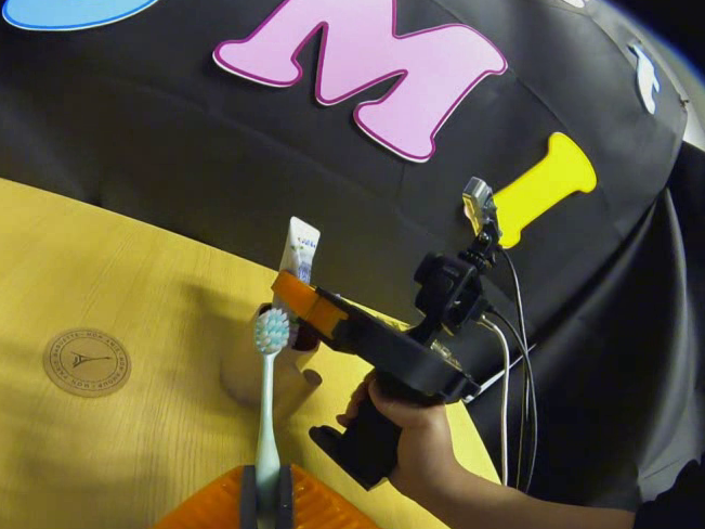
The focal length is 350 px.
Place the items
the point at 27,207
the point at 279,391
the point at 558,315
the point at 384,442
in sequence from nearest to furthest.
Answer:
the point at 384,442, the point at 279,391, the point at 27,207, the point at 558,315

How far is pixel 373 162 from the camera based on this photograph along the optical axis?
0.54 meters

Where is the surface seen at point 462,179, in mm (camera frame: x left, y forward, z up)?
(-203, 589, 176)

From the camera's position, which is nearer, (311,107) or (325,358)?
(311,107)

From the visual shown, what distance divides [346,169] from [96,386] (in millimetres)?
478

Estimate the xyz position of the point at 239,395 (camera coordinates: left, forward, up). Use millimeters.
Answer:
(117, 329, -157)

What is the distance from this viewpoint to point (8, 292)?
234 mm

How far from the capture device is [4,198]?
0.34 metres

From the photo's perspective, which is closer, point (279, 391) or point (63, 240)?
point (279, 391)

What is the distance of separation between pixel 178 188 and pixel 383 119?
0.34 metres

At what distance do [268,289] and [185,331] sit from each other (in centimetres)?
21.6

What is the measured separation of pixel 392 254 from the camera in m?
0.67

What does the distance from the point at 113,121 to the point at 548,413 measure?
3.775 feet

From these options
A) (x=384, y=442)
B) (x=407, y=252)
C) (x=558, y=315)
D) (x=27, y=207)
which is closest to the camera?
(x=384, y=442)

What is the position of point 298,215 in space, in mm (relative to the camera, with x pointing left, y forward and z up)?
(88, 575, 95)

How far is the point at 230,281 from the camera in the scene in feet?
1.74

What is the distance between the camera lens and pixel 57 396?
195 millimetres

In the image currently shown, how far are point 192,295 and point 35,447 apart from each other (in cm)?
32.0

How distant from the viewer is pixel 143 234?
0.49 meters

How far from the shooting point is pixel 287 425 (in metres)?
0.35

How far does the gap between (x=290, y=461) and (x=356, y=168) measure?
0.47 metres

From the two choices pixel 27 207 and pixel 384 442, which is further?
pixel 27 207

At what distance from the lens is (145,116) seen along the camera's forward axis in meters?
0.39
